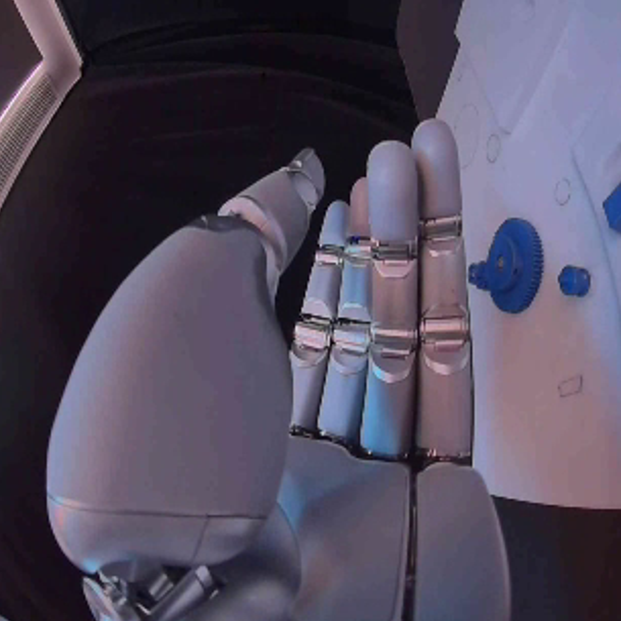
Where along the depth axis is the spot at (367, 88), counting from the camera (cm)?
Estimated at 77 cm.
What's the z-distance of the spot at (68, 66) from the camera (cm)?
Its depth is about 91 cm.
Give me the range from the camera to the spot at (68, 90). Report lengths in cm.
Around 95 cm.
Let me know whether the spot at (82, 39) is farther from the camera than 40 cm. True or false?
true
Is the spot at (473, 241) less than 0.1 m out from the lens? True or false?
false
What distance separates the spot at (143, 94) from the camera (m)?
That's 0.83 m.
